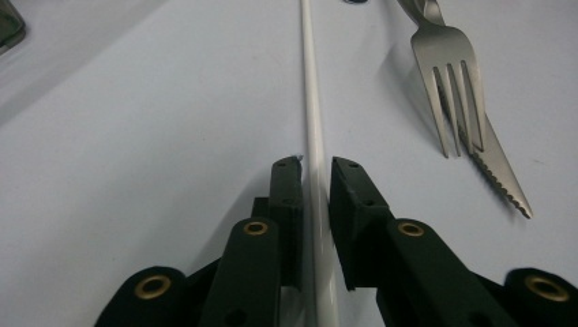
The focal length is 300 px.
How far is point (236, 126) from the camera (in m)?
0.127
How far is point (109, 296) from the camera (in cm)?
9.3
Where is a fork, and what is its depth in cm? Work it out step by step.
Pixel: (446, 60)
Edge pixels: (424, 80), (478, 64)
Size in pixels = sqrt((478 - 424)**2 + (80 - 64)**2) = 56 px
Physical size ~ 2.3 cm
Distance = focal length * physical size / size in pixels = 300 * 2.3 / 56 = 12.3 cm
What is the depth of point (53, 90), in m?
0.124
